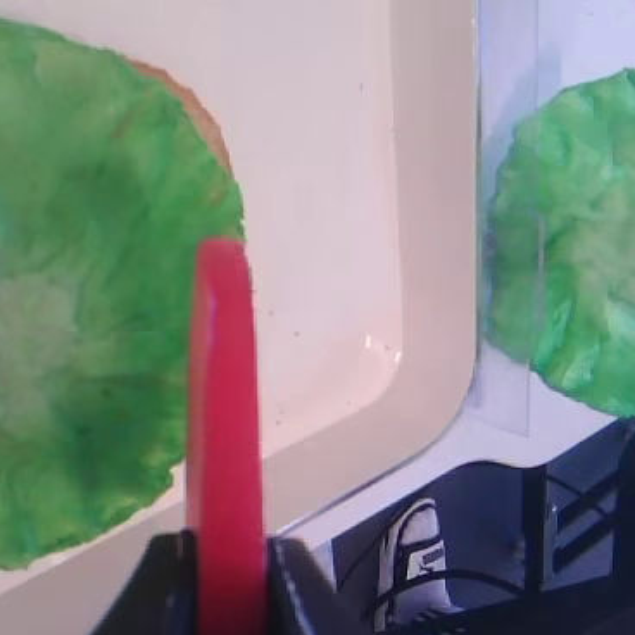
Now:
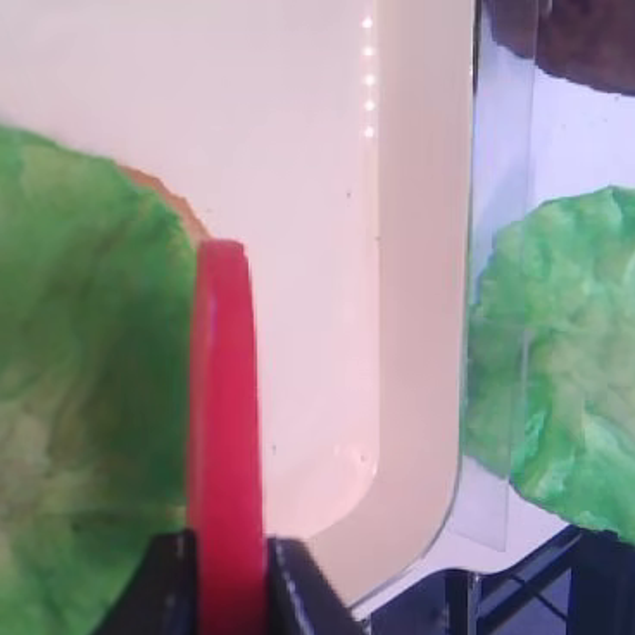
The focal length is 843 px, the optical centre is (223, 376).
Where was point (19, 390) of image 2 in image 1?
[46, 264]
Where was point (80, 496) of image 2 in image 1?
[107, 362]
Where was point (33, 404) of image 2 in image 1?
[59, 277]
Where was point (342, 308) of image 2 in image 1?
[359, 201]
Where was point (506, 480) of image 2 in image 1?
[528, 369]
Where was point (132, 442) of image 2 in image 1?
[151, 315]
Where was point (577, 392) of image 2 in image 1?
[599, 279]
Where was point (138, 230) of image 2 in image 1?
[145, 117]
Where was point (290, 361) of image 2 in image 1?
[309, 252]
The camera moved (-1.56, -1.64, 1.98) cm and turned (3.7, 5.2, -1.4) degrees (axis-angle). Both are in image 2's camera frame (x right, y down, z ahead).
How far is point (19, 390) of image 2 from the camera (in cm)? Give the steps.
Match in image 1: (46, 264)
Lens distortion: small
Without the rotation = (46, 264) rotated by (-3.7, -5.2, 1.4) degrees = (-32, 312)
Parallax in y = 312 − 390 = -78 px
Pixels from centre = 312 − 376 = -64 px
Depth = (focal length × move down − pixels from centre × move ahead) / parallax = (843 × (-1.64) − (-64) × 1.98) / (-78) = (-1382.52 − (-126.72)) / (-78) = -1255.8 / (-78) = 16.1 cm
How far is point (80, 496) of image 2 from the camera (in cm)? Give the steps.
Match in image 1: (107, 362)
Lens distortion: small
Without the rotation = (107, 362) rotated by (-3.7, -5.2, 1.4) degrees = (27, 413)
Parallax in y = 413 − 496 = -83 px
Pixels from centre = 413 − 376 = 37 px
Depth = (focal length × move down − pixels from centre × move ahead) / parallax = (843 × (-1.64) − 37 × 1.98) / (-83) = (-1382.52 − 73.26) / (-83) = -1455.78 / (-83) = 17.5 cm
